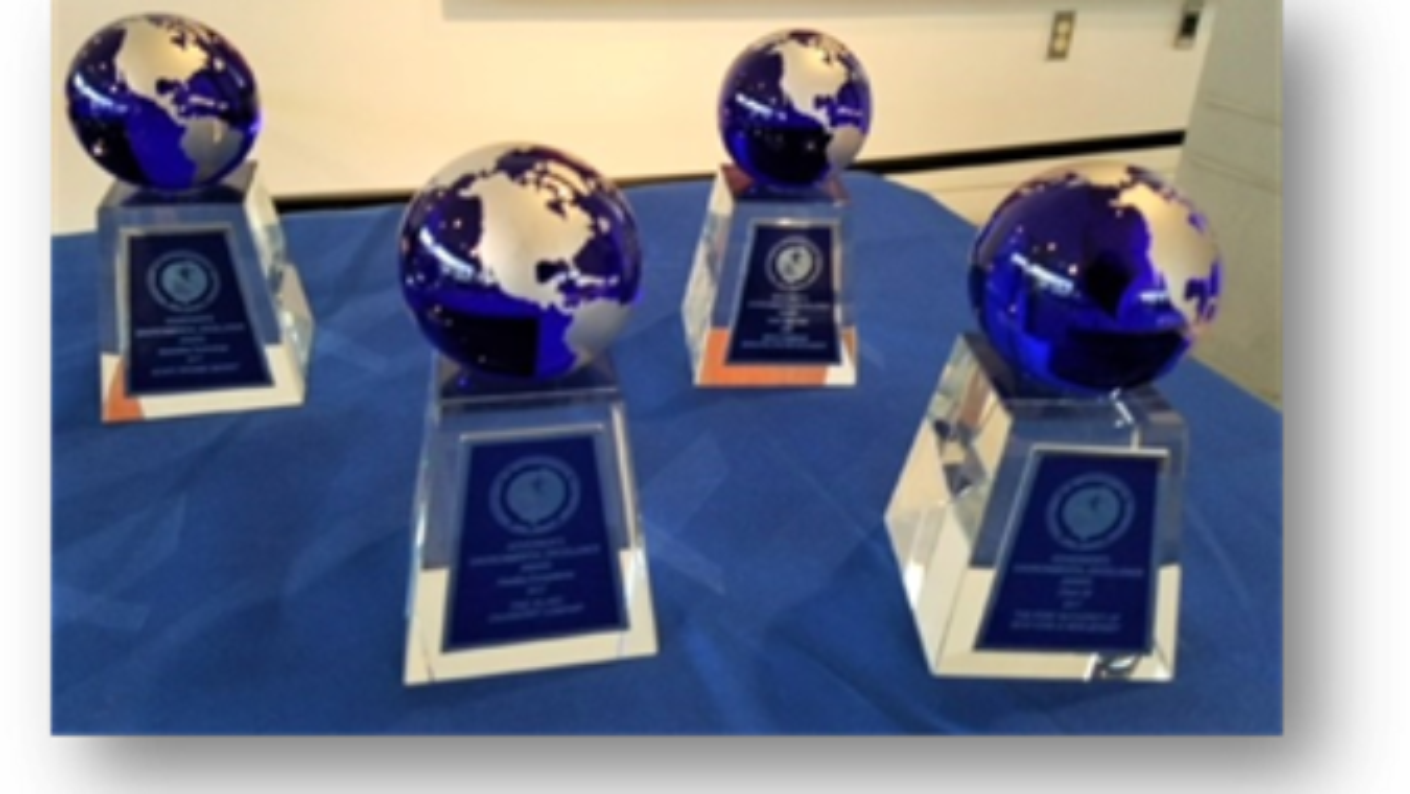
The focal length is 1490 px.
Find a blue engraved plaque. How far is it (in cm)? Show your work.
Position in the image: (533, 546)
Endpoints: (523, 640), (544, 439)
Size in pixels = √((544 - 523)² + (640 - 439)²) = 202 px
Actual size ≈ 6.7 cm
Distance = focal length × actual size / size in pixels = 1490 × 6.7 / 202 = 49.4 cm
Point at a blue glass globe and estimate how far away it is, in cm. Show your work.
Position in the image: (1095, 278)
Endpoints: (970, 297), (1218, 258)
Size in pixels = √((1218 - 970)² + (297 - 258)²) = 251 px
Actual size ≈ 7.8 cm
Distance = focal length × actual size / size in pixels = 1490 × 7.8 / 251 = 46.3 cm
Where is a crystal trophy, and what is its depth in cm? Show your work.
Position in the image: (523, 421)
Endpoints: (519, 145), (527, 671)
Size in pixels = √((527 - 519)² + (671 - 145)²) = 526 px
Actual size ≈ 17.1 cm
Distance = focal length × actual size / size in pixels = 1490 × 17.1 / 526 = 48.4 cm
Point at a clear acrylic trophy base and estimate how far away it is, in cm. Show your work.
Position in the image: (1041, 527)
Endpoints: (966, 335), (1099, 678)
Size in pixels = √((1099 - 966)² + (678 - 335)²) = 368 px
Actual size ≈ 12.3 cm
Distance = focal length × actual size / size in pixels = 1490 × 12.3 / 368 = 49.8 cm
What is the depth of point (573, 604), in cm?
50.1
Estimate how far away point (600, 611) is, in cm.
50.1
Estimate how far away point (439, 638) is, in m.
0.49
